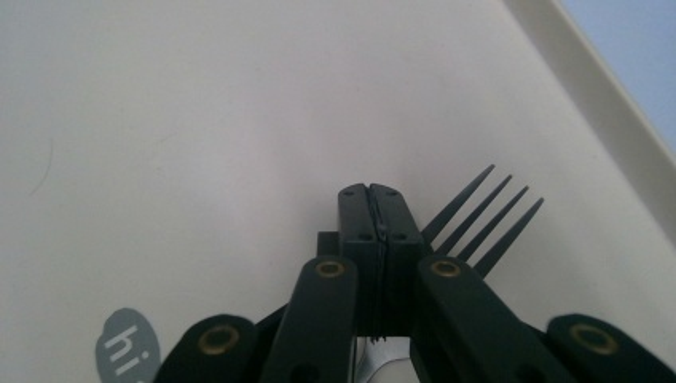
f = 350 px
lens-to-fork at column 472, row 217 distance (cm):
12
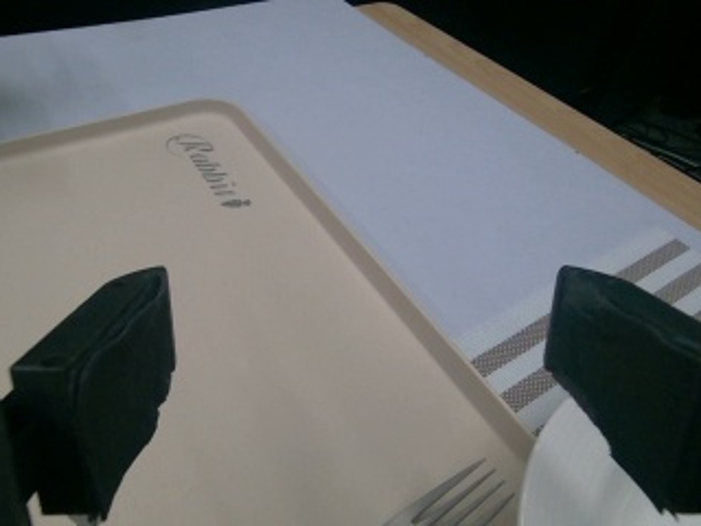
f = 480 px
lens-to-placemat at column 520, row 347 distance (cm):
27
